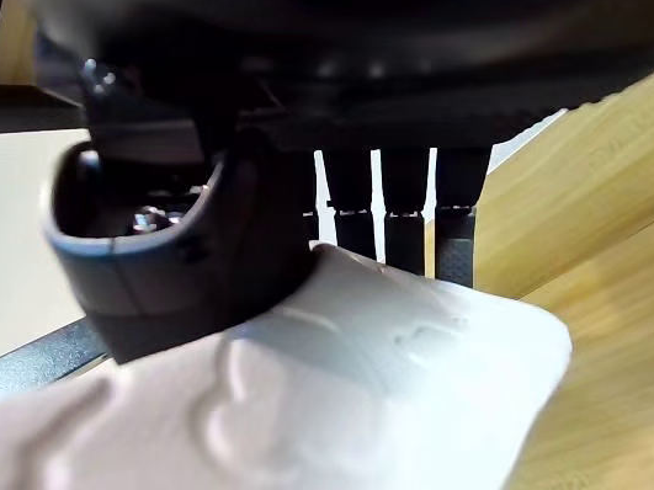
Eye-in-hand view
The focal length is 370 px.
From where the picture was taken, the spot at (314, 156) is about 10 cm away.
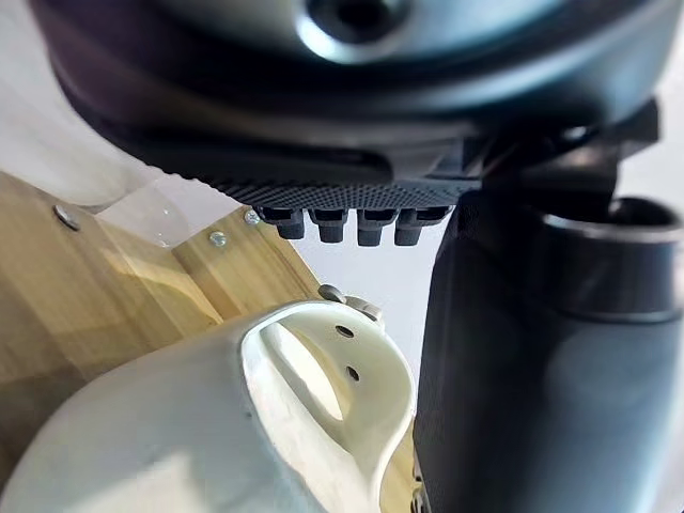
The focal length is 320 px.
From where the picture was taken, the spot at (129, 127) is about 5 cm away.
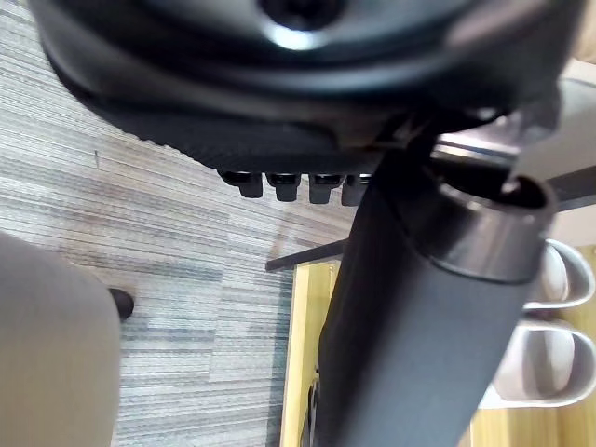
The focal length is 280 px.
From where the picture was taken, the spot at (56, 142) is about 46 cm away.
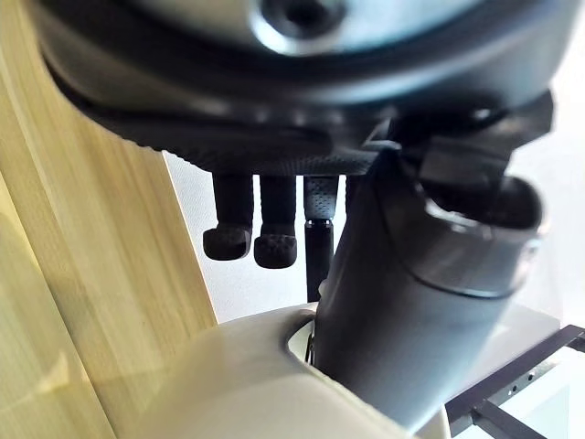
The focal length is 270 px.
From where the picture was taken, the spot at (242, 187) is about 12 cm away.
